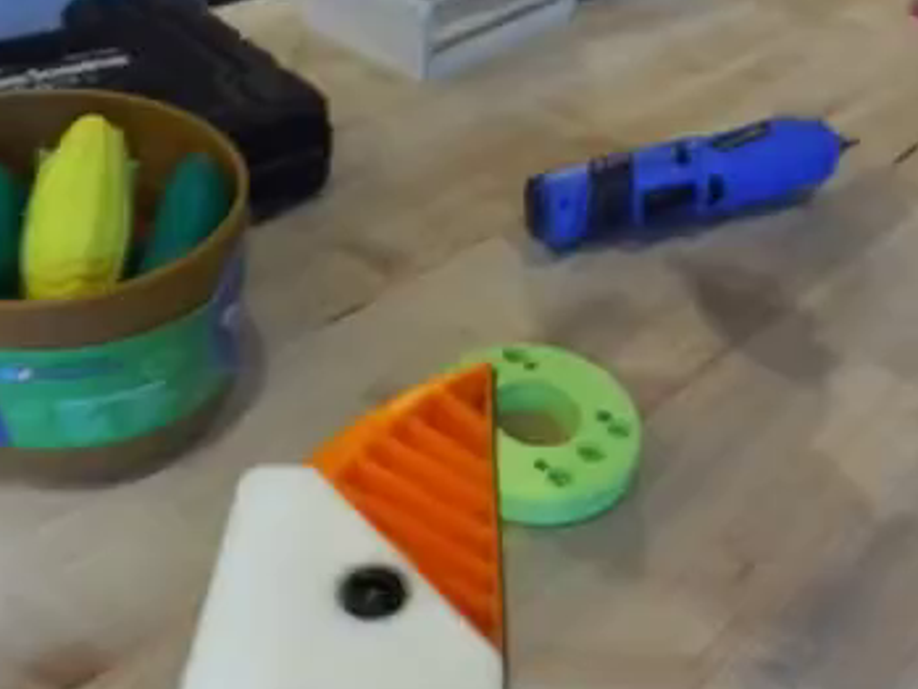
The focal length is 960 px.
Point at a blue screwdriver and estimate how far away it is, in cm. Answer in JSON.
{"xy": [698, 180], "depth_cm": 51.1}
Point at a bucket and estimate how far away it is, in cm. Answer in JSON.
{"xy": [72, 387], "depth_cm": 31.2}
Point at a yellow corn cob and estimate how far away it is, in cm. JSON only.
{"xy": [77, 222], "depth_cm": 32.6}
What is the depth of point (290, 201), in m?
0.498
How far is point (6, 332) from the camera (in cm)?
28.9
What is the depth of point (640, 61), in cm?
69.1
